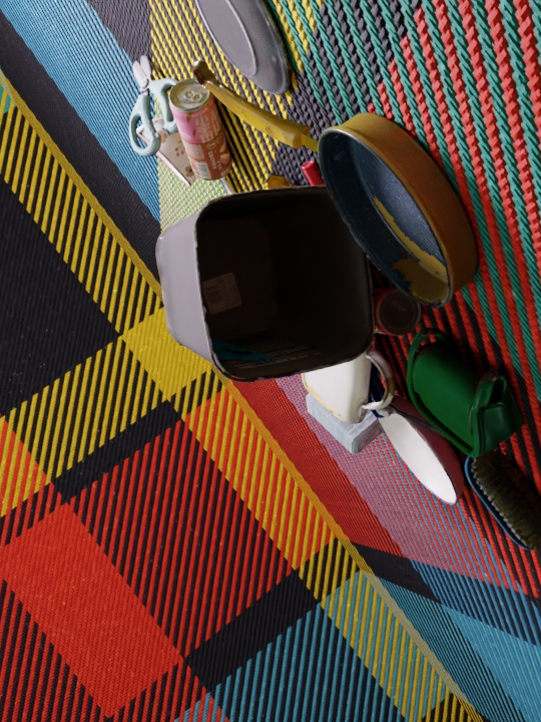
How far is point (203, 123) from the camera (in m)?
1.21
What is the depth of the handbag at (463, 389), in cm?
100.4
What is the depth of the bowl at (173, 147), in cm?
137.6
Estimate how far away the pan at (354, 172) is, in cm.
88.9
